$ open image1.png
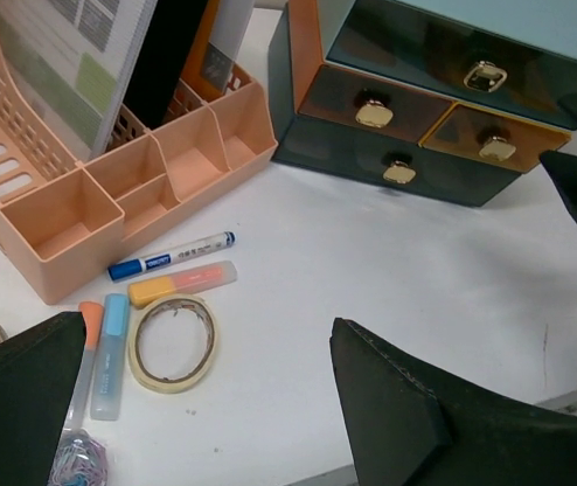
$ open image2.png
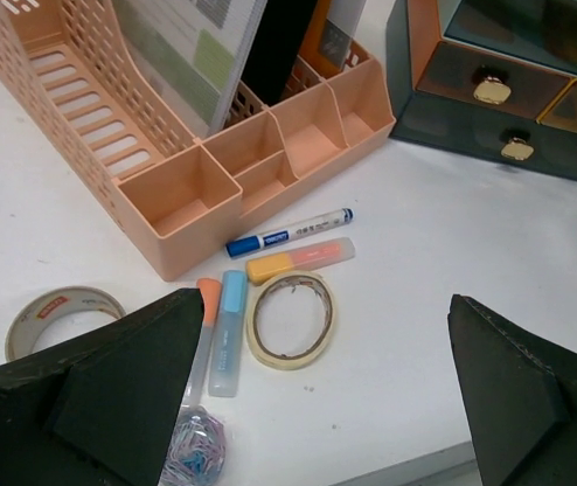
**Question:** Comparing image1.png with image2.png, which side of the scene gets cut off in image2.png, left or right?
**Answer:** right

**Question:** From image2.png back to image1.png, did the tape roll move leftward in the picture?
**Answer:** yes

